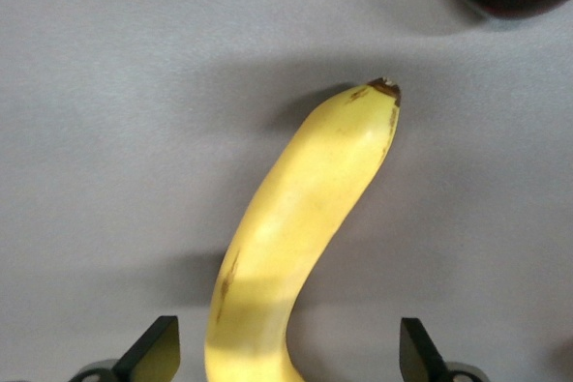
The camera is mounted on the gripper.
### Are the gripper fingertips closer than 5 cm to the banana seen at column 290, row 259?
Yes

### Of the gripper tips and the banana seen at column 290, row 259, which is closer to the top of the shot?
The banana seen at column 290, row 259

